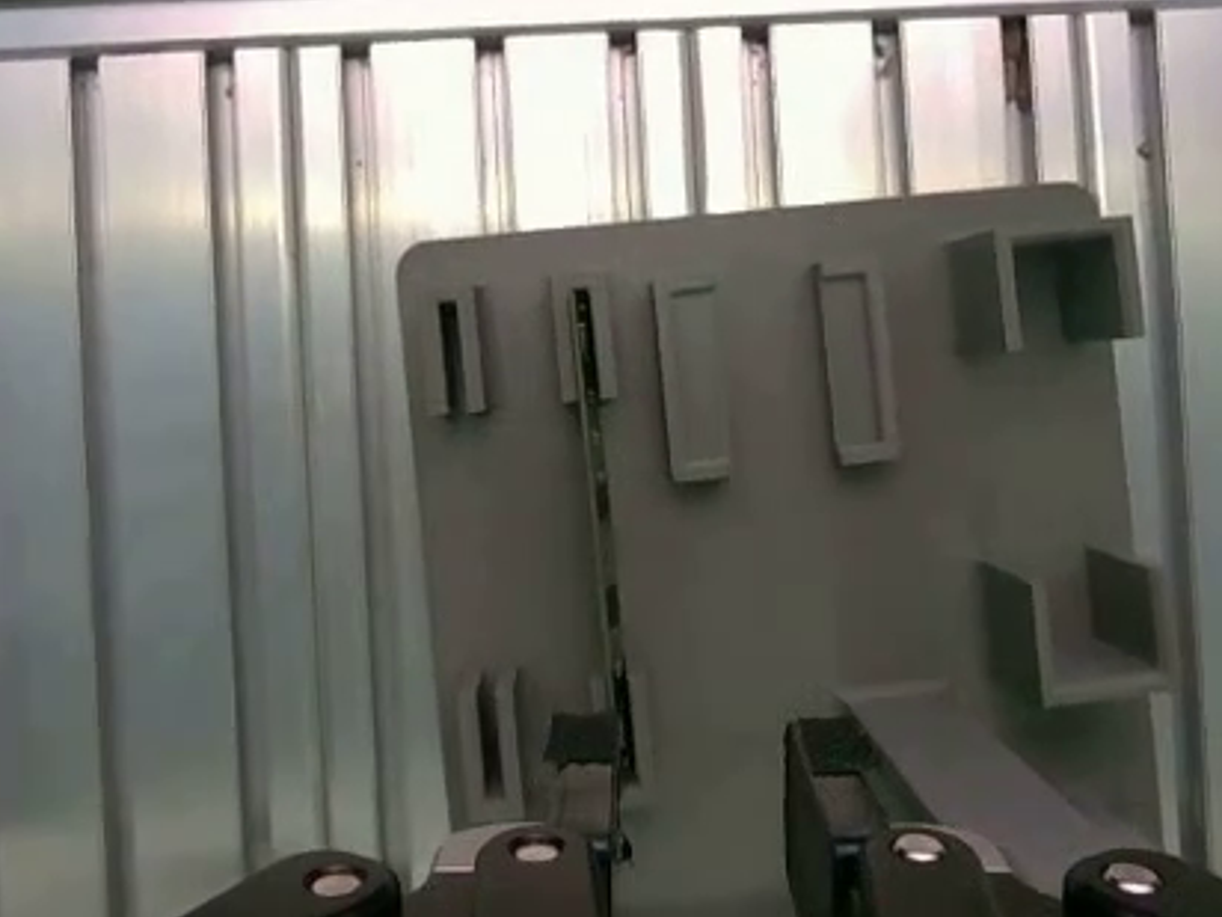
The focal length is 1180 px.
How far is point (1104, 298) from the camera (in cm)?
32.0
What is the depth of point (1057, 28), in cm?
35.7
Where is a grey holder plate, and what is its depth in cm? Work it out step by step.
Location: (861, 425)
Edges: (435, 618), (1129, 554)
Span in the image = √((1129 - 435)² + (618 - 554)²) = 697 px
Physical span ≈ 20.1 cm
Depth = focal length · physical span / span in the image = 1180 · 20.1 / 697 = 34.0 cm
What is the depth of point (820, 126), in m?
0.353
